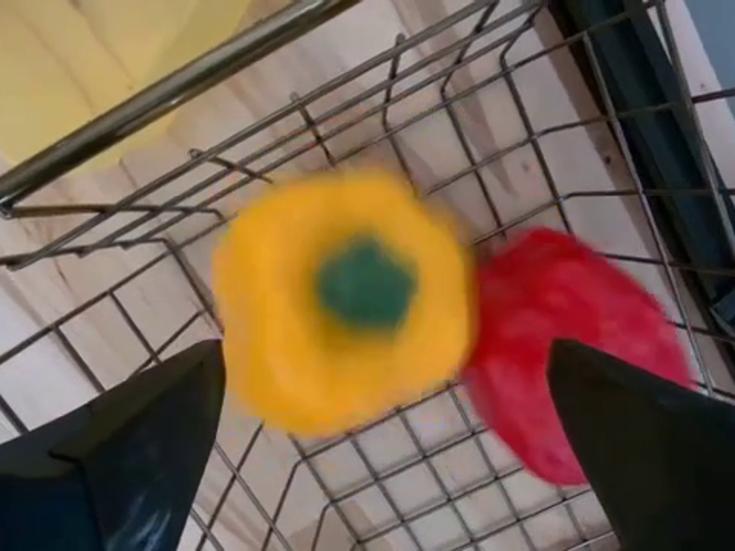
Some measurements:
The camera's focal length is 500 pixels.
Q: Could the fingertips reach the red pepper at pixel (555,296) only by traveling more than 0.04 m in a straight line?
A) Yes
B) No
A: A
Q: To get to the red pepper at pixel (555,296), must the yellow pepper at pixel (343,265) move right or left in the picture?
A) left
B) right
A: B
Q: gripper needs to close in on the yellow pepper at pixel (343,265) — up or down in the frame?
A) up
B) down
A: A
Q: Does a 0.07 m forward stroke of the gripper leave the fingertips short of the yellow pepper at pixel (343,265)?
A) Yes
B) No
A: B
